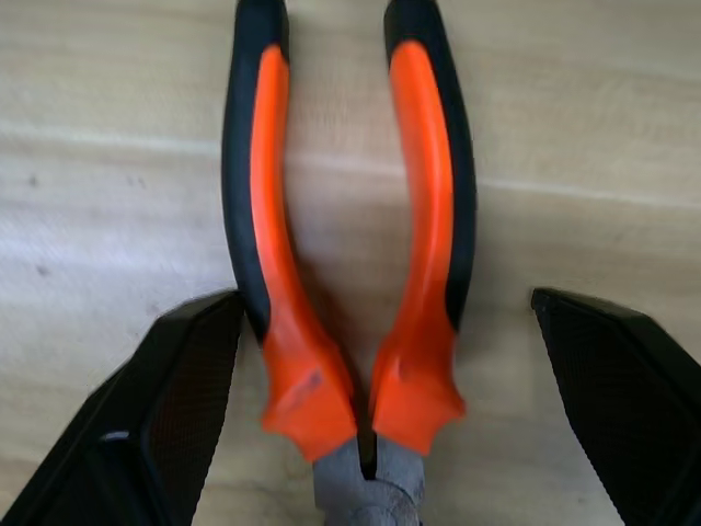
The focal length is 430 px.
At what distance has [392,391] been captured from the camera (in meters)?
0.084

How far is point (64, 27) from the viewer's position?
11.0cm

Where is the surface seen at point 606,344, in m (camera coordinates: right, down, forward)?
(0.045, 0.014, 0.075)

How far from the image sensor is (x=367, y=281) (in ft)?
0.347

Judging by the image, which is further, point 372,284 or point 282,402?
point 372,284

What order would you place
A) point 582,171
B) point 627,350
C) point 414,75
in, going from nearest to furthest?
point 627,350, point 414,75, point 582,171

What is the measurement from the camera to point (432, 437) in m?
0.086

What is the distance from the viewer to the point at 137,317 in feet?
0.346

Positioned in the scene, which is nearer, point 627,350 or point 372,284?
point 627,350

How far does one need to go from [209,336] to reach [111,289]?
0.043 metres

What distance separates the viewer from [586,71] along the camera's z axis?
11.5 cm

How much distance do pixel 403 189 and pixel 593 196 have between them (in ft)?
0.167

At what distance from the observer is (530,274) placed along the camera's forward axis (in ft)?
0.361

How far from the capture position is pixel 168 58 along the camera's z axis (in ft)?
0.361

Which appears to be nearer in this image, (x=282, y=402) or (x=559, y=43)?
(x=282, y=402)

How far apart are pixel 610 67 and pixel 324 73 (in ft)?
0.253

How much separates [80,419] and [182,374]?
1.5 cm

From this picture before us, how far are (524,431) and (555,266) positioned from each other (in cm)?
4.2

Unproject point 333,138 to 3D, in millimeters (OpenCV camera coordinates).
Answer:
(-3, -31, 108)

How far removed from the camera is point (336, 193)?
107 mm

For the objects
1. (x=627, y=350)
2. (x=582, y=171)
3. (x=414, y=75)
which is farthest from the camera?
(x=582, y=171)

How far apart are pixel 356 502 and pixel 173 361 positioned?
5.4 centimetres

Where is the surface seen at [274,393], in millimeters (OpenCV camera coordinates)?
(-14, 26, 85)
